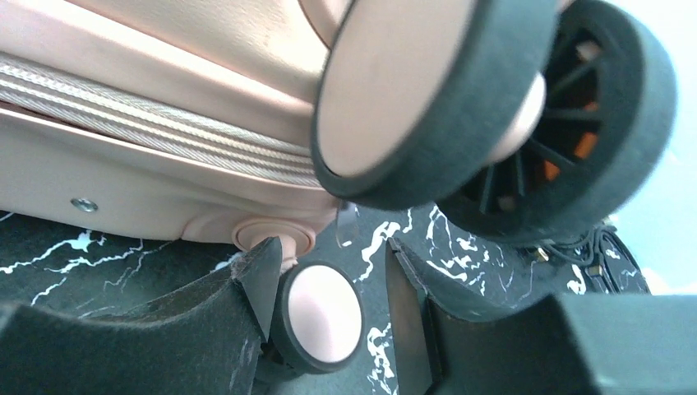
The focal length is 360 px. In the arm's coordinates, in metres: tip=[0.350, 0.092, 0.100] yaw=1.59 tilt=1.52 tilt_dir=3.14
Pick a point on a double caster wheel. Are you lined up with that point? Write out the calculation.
Double caster wheel: pixel (318, 322)
Going straight down, the gripper lands at: (299, 275)
Offset right in the picture ≈ 0.013 m
Offset up in the picture ≈ -0.020 m
Picture right, in the arm's axes = (cos(yaw), sin(yaw)) = (cos(1.59), sin(1.59)) = (-0.019, 1.000)
Picture up, in the arm's axes = (-sin(yaw), cos(yaw)) = (-1.000, -0.019)
Move = offset right × picture right + offset up × picture up = 0.013 × (-0.019, 1.000) + (-0.020) × (-1.000, -0.019) = (0.020, 0.013) m
Target = tip + move = (0.350, 0.092) + (0.020, 0.013) = (0.370, 0.105) m
Distance to move = √(0.020² + 0.013²) = 0.024 m
Lined up (within 0.02 m)? 0.024 ≥ 0.02, so no
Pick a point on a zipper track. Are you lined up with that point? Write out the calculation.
Zipper track: pixel (117, 114)
Going straight down, the gripper lands at: (299, 275)
Offset right in the picture ≈ -0.081 m
Offset up in the picture ≈ 0.004 m
Picture right, in the arm's axes = (cos(yaw), sin(yaw)) = (cos(1.59), sin(1.59)) = (-0.019, 1.000)
Picture up, in the arm's axes = (-sin(yaw), cos(yaw)) = (-1.000, -0.019)
Move = offset right × picture right + offset up × picture up = -0.081 × (-0.019, 1.000) + 0.004 × (-1.000, -0.019) = (-0.002, -0.081) m
Target = tip + move = (0.350, 0.092) + (-0.002, -0.081) = (0.348, 0.011) m
Distance to move = √((-0.002)² + (-0.081)²) = 0.081 m
Lined up (within 0.02 m)? 0.081 ≥ 0.02, so no
